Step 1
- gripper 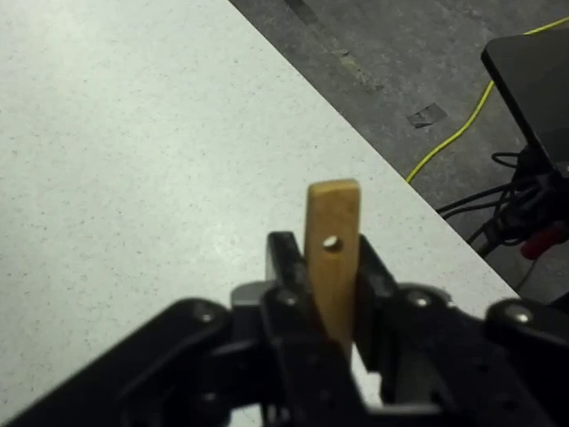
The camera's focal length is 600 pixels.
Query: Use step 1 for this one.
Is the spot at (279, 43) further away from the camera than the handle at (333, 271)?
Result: Yep.
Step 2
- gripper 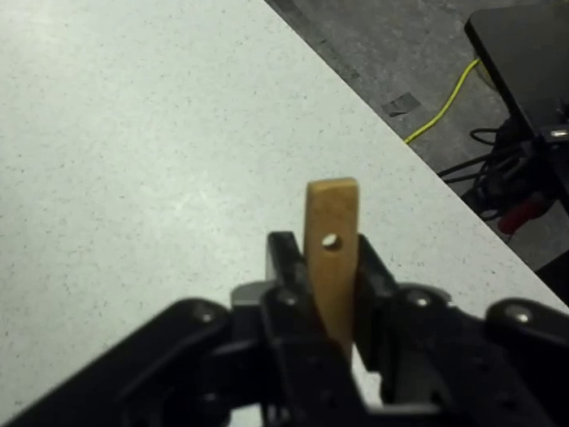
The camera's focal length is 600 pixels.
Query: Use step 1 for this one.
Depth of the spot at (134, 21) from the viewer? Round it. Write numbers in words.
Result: Forty-nine centimetres.
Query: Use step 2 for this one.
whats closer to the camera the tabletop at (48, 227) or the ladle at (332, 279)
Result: The ladle.
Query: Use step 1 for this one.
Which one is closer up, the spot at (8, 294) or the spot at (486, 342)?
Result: The spot at (486, 342).
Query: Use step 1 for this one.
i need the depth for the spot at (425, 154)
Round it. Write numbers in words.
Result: One hundred fifty-nine centimetres.
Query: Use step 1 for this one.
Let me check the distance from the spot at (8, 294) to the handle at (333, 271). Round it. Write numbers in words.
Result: Twenty-nine centimetres.
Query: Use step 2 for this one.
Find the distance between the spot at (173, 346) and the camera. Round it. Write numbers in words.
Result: Eleven centimetres.
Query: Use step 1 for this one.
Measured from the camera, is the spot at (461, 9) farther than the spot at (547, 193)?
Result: Yep.
